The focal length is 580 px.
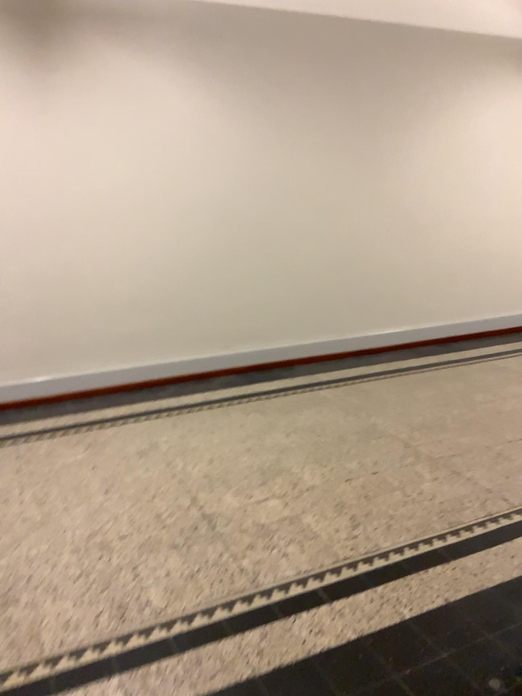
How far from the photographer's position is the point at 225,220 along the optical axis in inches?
195

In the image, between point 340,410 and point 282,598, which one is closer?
point 282,598

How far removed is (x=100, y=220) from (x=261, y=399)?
1.88m

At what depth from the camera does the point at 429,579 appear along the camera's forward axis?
2.35 m

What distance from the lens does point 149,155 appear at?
456cm

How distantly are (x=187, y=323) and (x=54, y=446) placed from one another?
1658 mm

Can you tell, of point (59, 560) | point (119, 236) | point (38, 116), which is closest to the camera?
point (59, 560)

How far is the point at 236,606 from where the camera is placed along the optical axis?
2199 millimetres

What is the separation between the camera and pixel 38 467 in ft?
11.2

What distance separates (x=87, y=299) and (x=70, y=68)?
1694 mm

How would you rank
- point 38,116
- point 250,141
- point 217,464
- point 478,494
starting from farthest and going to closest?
point 250,141
point 38,116
point 217,464
point 478,494

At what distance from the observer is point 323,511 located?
2.86 metres

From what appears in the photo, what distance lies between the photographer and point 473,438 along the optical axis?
374 centimetres

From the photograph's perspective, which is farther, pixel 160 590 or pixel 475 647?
pixel 160 590

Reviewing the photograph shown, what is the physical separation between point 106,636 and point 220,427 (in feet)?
6.59

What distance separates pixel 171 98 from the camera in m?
4.54

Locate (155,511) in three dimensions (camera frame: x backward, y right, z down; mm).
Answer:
(-2895, -525, 855)

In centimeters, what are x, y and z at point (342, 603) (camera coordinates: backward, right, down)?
(-220, 32, 100)

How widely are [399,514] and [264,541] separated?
697 millimetres

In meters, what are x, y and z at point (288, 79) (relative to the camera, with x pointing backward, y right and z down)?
(-4.92, 0.24, -2.22)

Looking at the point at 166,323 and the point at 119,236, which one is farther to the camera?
the point at 166,323

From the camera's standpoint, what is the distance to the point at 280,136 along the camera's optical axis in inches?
197

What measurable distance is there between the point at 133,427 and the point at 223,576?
1.84 metres
